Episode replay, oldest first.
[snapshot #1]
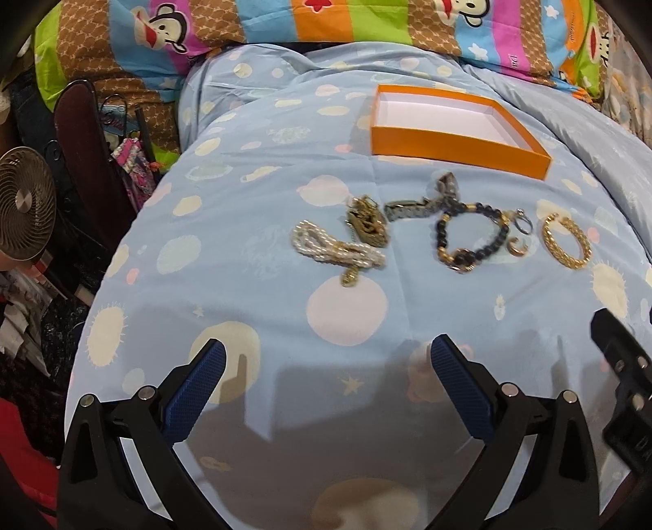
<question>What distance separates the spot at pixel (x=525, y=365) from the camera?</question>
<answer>approximately 4.0 inches</answer>
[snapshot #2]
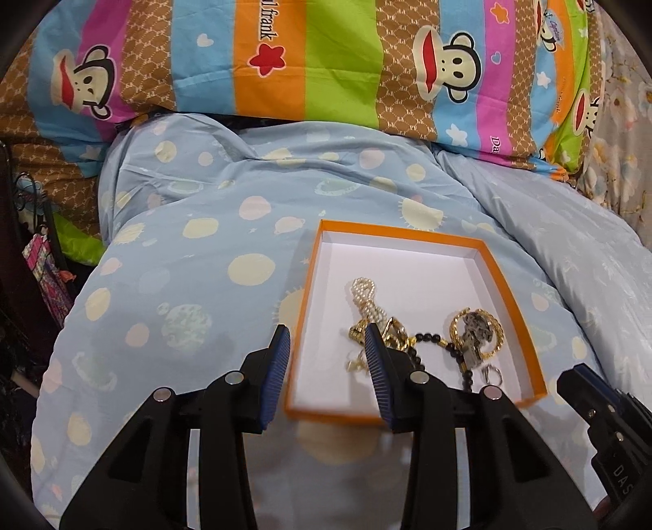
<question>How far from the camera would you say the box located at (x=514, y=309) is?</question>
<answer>approximately 7.7 inches</answer>
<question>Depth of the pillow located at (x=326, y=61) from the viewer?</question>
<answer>approximately 14.1 inches</answer>
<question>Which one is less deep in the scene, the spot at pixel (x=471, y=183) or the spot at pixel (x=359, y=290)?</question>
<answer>the spot at pixel (x=359, y=290)</answer>
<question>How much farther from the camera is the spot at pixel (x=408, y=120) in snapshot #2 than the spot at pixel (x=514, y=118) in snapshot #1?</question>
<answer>8.7 inches</answer>
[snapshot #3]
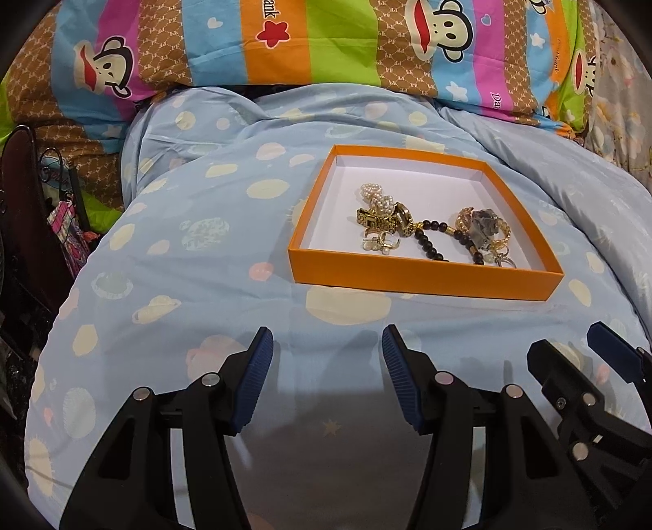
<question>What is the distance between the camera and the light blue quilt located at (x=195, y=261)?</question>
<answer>approximately 7.7 inches</answer>
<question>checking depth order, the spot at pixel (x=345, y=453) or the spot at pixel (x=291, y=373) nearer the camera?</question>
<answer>the spot at pixel (x=345, y=453)</answer>
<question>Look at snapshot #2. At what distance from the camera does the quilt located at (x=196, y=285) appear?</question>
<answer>approximately 9.2 inches</answer>
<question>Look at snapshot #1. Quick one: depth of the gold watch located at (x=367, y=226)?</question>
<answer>approximately 6.7 inches</answer>
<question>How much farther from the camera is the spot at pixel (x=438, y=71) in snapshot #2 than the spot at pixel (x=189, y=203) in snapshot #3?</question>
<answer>4.2 inches</answer>
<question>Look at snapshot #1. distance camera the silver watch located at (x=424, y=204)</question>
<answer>approximately 7.0 inches</answer>
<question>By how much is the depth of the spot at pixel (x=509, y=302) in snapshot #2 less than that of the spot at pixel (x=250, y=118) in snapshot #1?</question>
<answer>6.3 inches</answer>
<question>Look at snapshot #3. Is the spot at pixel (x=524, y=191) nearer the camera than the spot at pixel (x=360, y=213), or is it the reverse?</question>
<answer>the spot at pixel (x=360, y=213)</answer>
